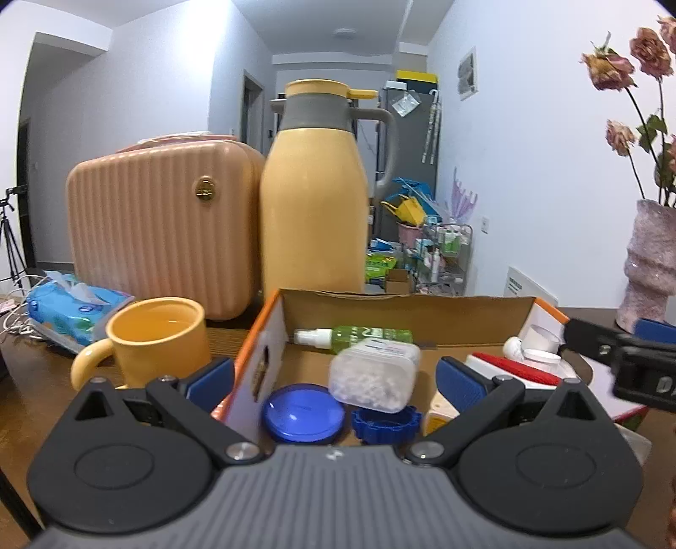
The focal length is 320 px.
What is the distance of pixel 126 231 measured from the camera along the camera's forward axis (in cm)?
34.3

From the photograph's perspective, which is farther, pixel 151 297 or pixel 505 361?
pixel 151 297

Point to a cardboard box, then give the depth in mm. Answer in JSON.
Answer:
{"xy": [406, 314], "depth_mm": 354}

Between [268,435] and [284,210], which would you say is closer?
[268,435]

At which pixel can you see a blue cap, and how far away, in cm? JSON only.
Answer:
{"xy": [387, 425], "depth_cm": 22.5}

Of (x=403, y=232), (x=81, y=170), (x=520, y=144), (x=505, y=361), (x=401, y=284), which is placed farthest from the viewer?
(x=403, y=232)

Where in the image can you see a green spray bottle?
(359, 337)

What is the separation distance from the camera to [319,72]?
383.2cm

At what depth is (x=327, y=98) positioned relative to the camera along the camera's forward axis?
32.2cm

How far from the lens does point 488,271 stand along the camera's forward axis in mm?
1604

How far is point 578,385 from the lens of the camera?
0.08m

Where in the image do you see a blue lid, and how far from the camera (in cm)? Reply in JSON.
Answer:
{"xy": [302, 414], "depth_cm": 24.0}

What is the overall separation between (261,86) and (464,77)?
2.64m

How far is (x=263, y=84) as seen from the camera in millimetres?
3449

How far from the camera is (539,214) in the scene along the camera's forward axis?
42.79 inches

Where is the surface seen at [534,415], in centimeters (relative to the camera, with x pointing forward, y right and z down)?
(8.0, 6.4, 4.3)

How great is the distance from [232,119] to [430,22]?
7.185 feet

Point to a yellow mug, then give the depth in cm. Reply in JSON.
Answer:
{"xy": [156, 343], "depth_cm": 21.3}

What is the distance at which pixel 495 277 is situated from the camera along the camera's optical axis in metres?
1.51

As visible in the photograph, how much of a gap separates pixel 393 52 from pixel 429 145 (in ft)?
6.13

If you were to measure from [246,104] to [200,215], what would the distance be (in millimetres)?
3763

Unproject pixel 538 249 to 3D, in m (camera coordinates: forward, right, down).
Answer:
(1.106, 0.832, -0.134)
